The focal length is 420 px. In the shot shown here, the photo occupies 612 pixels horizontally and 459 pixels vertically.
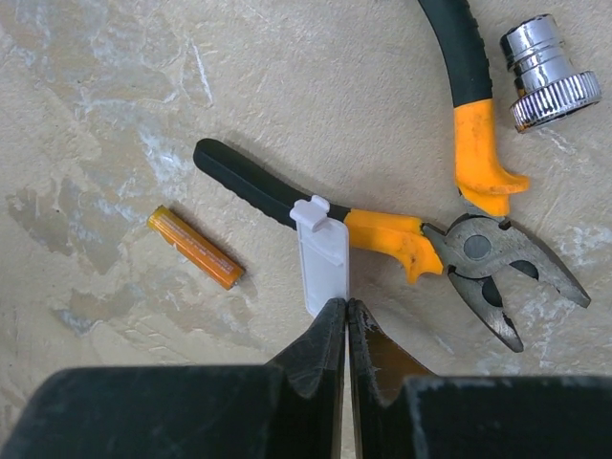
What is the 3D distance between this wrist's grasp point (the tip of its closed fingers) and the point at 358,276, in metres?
0.017

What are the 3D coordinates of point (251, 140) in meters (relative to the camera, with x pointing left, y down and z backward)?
(0.020, -0.033, -0.158)

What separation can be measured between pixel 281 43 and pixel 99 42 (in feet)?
0.242

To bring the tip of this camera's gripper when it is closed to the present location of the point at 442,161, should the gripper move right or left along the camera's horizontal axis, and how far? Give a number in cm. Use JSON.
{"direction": "right", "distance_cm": 3.2}

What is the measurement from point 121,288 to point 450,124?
0.160 m

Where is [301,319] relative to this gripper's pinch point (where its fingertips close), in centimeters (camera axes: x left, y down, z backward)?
(1.6, 0.9, -2.6)

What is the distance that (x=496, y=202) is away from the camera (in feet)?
0.402

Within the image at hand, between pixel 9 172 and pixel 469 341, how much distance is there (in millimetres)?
212

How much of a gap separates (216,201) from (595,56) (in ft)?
0.457

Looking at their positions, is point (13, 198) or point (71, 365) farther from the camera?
point (71, 365)

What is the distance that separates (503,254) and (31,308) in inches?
8.84

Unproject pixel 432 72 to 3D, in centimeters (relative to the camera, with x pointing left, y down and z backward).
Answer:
(-4.1, -5.1, -13.1)

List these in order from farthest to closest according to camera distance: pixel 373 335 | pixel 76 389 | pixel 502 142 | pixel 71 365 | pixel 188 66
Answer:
pixel 71 365 → pixel 188 66 → pixel 502 142 → pixel 373 335 → pixel 76 389

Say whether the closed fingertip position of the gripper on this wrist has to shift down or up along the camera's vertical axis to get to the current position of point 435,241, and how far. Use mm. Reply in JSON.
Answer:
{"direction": "up", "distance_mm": 24}

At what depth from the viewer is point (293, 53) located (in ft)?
0.473

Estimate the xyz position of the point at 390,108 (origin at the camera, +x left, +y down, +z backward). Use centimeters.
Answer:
(-2.9, -4.1, -13.9)

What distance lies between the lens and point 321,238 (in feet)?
0.448

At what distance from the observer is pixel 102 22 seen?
0.164m

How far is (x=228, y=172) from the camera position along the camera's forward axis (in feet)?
0.495

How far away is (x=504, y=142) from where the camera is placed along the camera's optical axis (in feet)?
0.425

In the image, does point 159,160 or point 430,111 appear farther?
point 159,160

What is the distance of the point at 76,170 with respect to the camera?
0.618 feet

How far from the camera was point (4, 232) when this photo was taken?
8.38 inches

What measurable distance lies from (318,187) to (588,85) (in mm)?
90

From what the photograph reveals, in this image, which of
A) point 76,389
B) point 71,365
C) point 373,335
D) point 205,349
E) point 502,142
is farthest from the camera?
point 71,365

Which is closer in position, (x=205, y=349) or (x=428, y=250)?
(x=428, y=250)

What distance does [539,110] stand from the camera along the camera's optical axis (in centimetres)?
10.8
